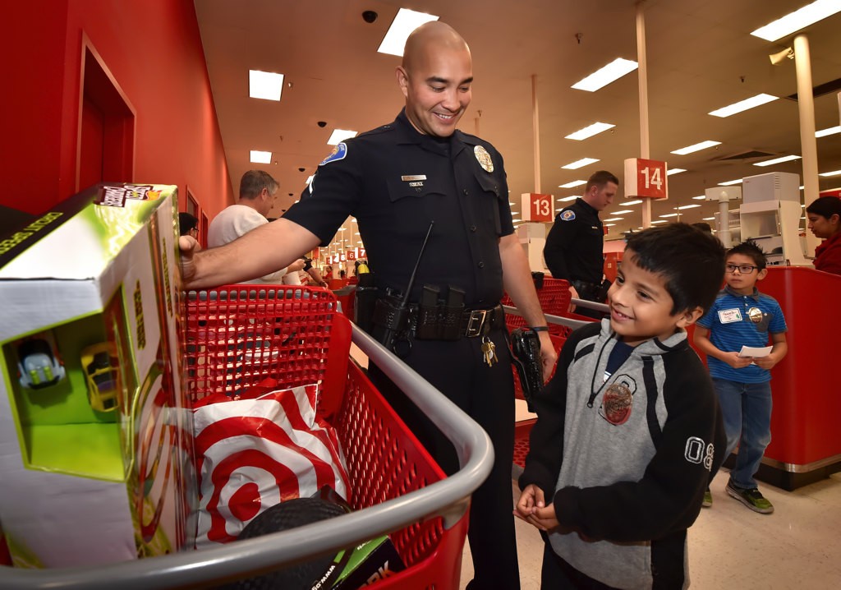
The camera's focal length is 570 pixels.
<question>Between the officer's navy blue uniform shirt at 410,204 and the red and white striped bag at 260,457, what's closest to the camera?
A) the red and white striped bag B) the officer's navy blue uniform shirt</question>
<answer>A</answer>
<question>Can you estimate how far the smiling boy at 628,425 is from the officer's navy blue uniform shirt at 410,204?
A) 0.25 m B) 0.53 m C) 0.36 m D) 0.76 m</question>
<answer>D</answer>
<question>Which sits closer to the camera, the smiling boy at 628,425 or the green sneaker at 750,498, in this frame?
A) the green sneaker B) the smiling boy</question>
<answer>B</answer>
